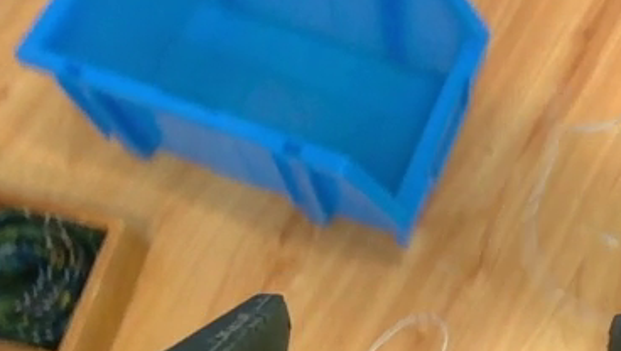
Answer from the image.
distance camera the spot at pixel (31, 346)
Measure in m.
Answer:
0.452
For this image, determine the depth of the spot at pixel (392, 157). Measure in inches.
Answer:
20.1
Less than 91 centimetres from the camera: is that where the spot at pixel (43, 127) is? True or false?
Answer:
True
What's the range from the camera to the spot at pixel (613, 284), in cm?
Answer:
45.2
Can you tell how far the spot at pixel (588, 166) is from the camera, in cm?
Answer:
48.9
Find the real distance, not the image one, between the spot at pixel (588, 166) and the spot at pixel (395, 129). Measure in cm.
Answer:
13.9
